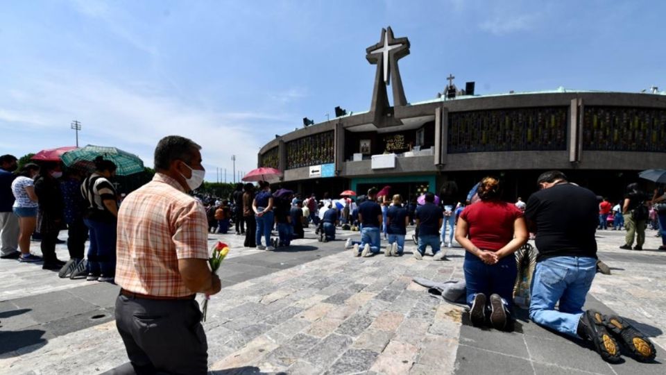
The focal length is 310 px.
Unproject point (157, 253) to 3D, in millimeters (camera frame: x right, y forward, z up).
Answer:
(-860, 1518, -325)

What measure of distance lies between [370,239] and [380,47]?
23134 mm

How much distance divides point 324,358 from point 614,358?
229 cm

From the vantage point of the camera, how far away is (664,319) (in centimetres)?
354

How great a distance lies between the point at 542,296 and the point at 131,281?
3.53 meters

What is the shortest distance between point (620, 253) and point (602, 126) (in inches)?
682

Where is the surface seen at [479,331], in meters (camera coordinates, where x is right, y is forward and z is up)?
(1.46, 3.08, -1.44)

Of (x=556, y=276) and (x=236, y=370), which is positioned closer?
(x=236, y=370)

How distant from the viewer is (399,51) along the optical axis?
25500 millimetres

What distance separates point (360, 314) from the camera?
11.6ft

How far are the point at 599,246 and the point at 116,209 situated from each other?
494 inches

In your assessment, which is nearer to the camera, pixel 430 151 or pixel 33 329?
pixel 33 329

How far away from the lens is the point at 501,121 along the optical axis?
21.6 metres

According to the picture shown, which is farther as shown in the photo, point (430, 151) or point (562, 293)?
point (430, 151)

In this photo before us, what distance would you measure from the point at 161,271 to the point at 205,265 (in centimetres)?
24

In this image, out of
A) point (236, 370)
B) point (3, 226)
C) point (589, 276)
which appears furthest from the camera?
point (3, 226)

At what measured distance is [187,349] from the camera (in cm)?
152

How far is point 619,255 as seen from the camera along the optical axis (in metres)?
8.02

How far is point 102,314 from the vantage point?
350 centimetres

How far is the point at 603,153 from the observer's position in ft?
66.9

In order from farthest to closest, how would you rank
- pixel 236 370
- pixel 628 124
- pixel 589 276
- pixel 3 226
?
pixel 628 124 > pixel 3 226 > pixel 589 276 > pixel 236 370

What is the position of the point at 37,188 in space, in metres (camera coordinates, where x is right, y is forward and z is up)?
(-5.29, 5.54, -0.02)

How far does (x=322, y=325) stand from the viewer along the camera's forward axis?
323cm
